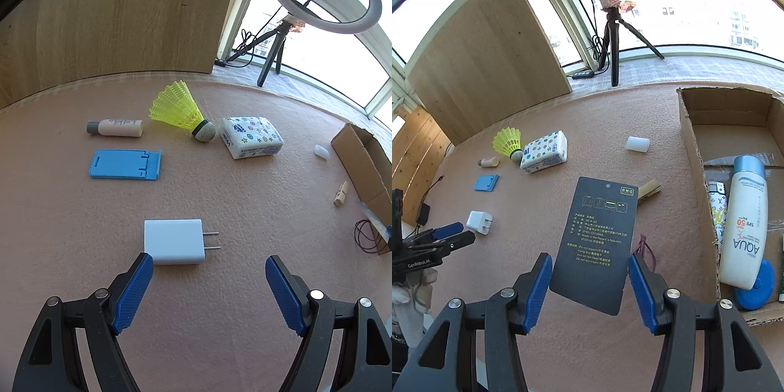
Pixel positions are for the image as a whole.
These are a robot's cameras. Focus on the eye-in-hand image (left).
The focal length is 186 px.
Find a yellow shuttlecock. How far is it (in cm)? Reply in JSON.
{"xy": [178, 108], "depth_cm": 18.9}
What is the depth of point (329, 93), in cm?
53.2
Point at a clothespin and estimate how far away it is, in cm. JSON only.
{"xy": [340, 195], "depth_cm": 23.3}
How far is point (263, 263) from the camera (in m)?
0.17
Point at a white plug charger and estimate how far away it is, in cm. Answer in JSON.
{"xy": [174, 241], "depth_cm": 13.8}
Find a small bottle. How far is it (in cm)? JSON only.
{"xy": [115, 128], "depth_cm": 18.2}
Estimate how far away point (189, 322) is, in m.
0.13
